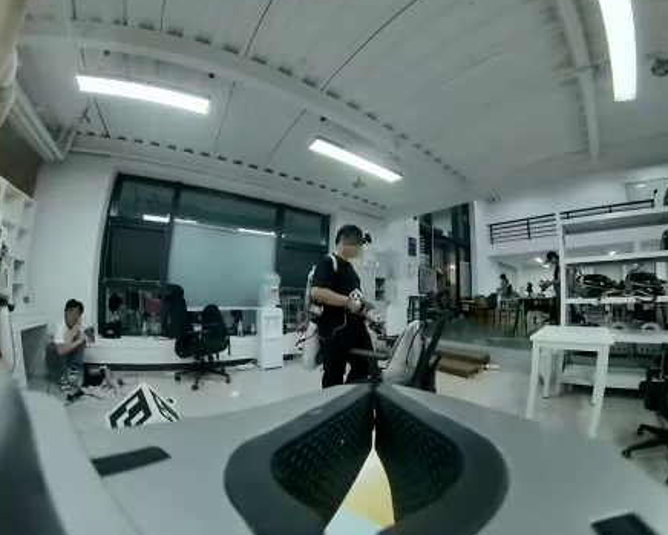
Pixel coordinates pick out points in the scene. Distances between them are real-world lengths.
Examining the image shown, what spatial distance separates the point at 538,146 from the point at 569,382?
299.6 cm

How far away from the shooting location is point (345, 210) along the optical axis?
15.762 feet

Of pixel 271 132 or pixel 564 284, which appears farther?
pixel 271 132

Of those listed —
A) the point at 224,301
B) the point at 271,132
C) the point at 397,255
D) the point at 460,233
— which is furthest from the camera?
the point at 460,233

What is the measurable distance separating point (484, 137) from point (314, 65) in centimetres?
213.1

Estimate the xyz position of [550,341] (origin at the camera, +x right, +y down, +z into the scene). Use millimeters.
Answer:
(1608, 563, 1244)

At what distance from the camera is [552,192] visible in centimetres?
496.2

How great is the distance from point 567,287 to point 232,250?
4.987 m

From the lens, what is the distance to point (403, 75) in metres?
1.727

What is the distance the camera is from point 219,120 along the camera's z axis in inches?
99.19

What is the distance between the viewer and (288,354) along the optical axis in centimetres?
395.8

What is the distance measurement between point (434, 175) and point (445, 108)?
3.728ft

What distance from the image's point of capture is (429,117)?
7.209 ft

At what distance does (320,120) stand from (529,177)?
10.240 ft

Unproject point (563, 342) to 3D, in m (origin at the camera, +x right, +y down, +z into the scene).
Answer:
(1.661, 0.563, 1.165)

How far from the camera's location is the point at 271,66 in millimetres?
1763

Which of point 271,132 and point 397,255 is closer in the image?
point 271,132

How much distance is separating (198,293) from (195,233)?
0.999m

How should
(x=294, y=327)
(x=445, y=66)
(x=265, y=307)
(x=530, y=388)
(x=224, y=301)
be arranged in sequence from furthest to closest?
(x=294, y=327)
(x=224, y=301)
(x=265, y=307)
(x=445, y=66)
(x=530, y=388)

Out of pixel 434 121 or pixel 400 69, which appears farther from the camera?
pixel 434 121

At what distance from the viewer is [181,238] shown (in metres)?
3.658

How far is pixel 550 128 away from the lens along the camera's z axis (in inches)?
69.59

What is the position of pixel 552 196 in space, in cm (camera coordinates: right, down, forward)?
(640.5, -220.6, 495.8)
